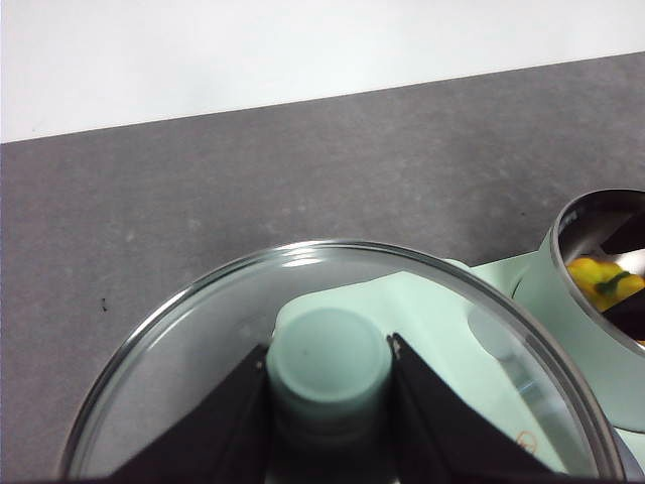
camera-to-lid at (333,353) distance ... 97 mm
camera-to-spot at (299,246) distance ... 178 mm
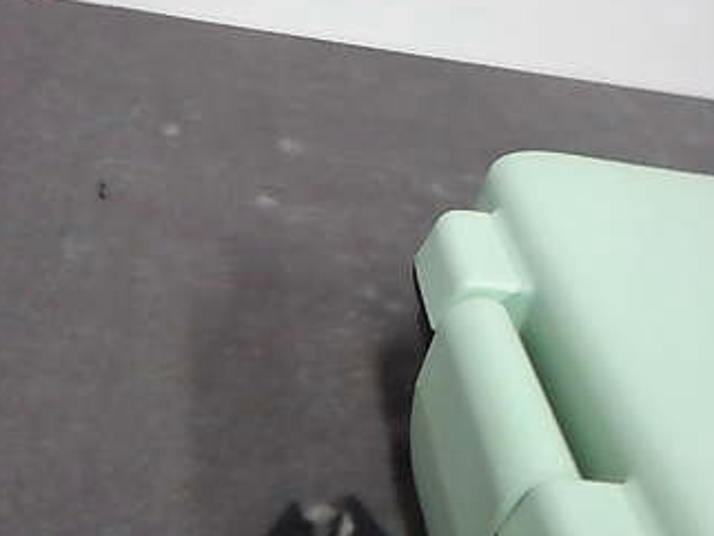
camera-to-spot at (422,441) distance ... 296 mm
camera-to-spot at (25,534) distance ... 271 mm
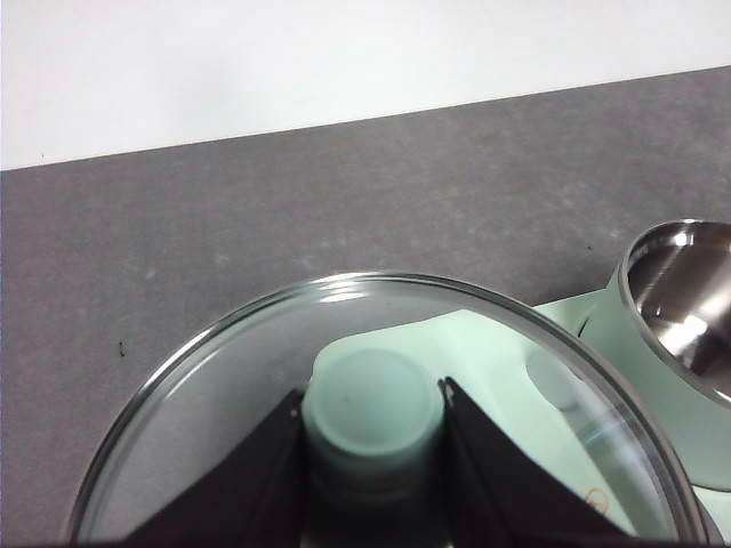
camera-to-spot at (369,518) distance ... 101 mm
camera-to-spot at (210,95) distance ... 580 mm
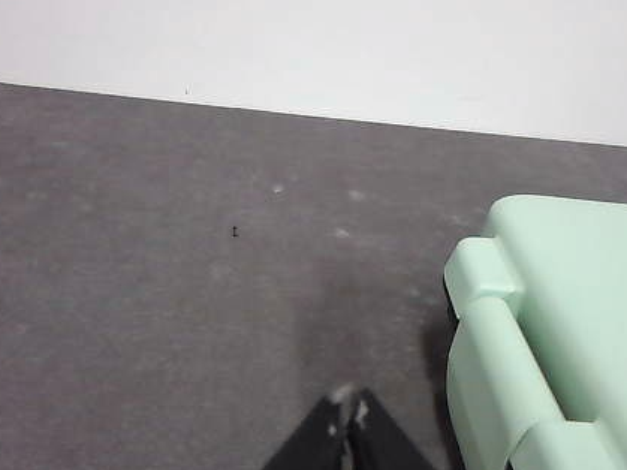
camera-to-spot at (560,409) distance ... 231 mm
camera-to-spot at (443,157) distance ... 646 mm
